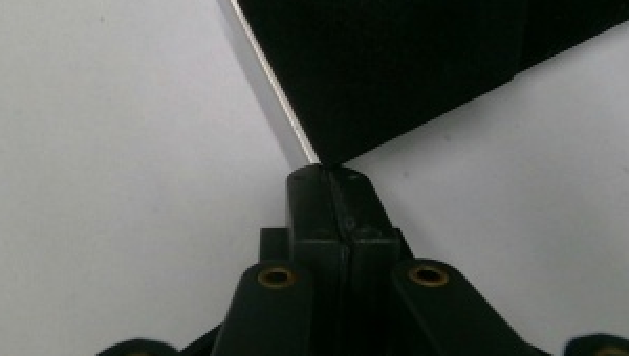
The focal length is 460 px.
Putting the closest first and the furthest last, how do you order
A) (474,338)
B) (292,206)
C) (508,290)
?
(474,338) < (292,206) < (508,290)

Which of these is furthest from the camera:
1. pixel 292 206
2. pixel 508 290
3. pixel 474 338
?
pixel 508 290

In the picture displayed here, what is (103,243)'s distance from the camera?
0.119 m

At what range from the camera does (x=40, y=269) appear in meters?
0.119

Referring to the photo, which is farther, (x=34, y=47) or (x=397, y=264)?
(x=34, y=47)

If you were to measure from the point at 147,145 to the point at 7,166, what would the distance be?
0.134 feet

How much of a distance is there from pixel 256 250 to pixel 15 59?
0.087 metres

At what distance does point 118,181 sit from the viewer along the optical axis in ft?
0.393

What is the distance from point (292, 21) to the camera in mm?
116

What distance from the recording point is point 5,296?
0.119 meters

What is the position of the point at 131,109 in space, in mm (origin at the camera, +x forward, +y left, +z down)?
(121, 50, -19)

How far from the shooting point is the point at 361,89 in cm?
11.4

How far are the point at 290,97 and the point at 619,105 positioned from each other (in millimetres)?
82

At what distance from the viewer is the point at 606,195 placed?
116 mm

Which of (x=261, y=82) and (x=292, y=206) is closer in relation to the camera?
(x=292, y=206)

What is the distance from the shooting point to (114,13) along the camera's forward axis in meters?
0.122

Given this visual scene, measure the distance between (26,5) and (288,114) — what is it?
0.082m

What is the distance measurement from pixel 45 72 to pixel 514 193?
0.130 meters

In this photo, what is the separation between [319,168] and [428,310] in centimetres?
5.6

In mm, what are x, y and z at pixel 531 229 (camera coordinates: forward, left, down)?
(116, -53, 13)

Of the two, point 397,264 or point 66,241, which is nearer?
point 397,264

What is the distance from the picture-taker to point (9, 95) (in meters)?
0.122

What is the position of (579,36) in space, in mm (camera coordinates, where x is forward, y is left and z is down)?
(113, -64, -34)
